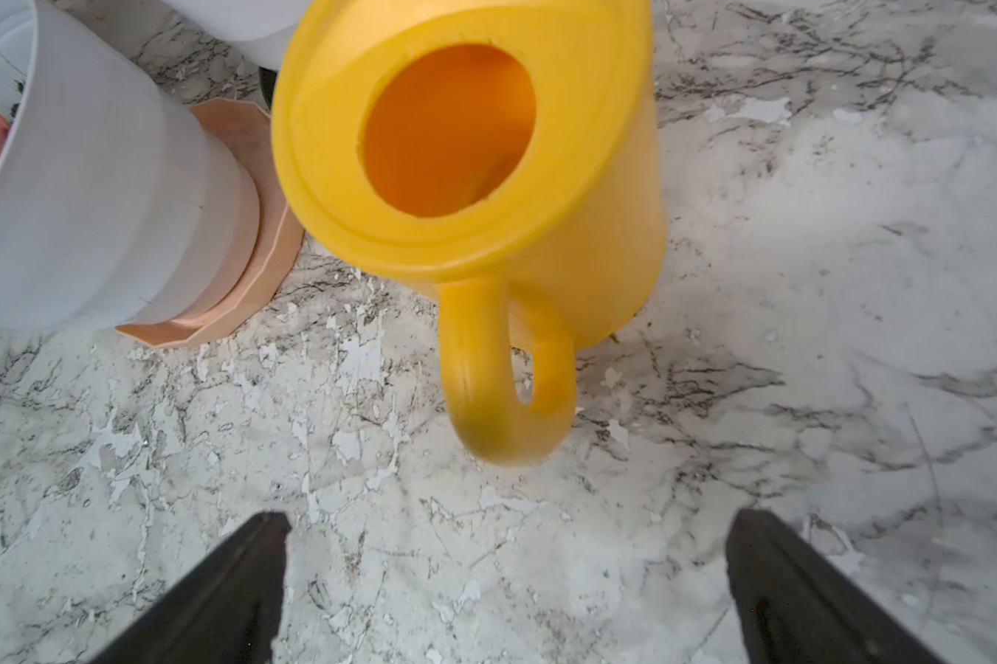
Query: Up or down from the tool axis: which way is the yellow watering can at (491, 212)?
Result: up
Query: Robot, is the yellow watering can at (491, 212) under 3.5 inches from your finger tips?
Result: yes
